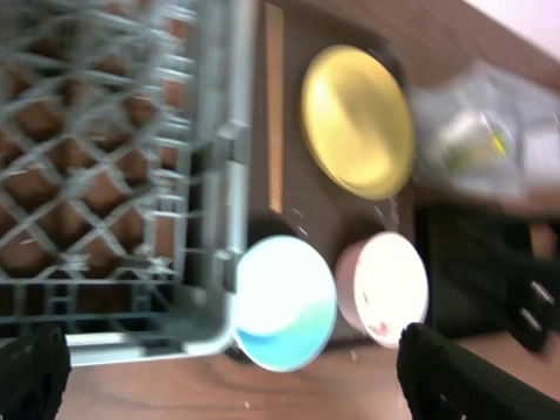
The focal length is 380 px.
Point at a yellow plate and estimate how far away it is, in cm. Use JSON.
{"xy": [354, 106], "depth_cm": 48.4}
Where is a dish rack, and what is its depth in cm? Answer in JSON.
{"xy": [53, 111], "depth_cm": 30.8}
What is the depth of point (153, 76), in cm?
34.4
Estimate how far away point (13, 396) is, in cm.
7.3
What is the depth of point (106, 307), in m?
0.310
